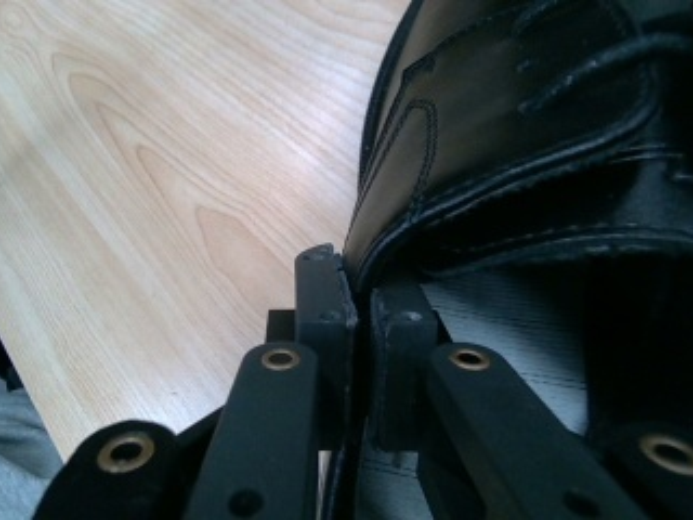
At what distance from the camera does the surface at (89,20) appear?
~0.291 meters
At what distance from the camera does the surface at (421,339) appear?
~0.079 meters
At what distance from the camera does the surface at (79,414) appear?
~0.211 meters
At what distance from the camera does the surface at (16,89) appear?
~0.295 meters
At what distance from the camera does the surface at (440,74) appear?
~0.109 meters
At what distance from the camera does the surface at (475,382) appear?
~0.069 meters
